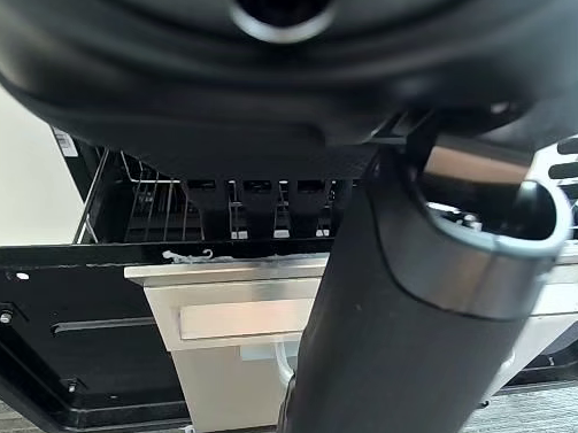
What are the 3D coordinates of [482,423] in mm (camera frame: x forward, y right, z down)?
(734, 421, 452)

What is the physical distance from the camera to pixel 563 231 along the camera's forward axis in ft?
0.200

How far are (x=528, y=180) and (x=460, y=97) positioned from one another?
25 mm

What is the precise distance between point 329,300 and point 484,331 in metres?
0.030

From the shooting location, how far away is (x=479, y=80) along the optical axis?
52 millimetres

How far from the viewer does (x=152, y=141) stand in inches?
2.55

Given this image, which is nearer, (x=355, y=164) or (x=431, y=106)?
(x=431, y=106)

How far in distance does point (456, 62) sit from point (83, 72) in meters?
0.052

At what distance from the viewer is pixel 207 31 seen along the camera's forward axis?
4.7 cm

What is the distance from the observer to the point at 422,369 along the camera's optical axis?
0.224 feet

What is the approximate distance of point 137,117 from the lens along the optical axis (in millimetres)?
57

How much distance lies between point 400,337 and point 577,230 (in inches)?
10.79

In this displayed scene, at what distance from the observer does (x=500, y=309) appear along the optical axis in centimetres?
6.1

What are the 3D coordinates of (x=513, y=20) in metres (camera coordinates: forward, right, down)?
(0.044, 0.027, -0.023)

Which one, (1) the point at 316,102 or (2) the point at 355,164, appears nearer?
(1) the point at 316,102

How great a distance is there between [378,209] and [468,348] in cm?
3.2

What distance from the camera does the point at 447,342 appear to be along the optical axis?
65 mm

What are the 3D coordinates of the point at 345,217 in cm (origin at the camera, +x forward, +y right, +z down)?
(7.2, 1.1, 0.0)

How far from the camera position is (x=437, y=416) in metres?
0.073

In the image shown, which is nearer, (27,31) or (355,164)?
(27,31)
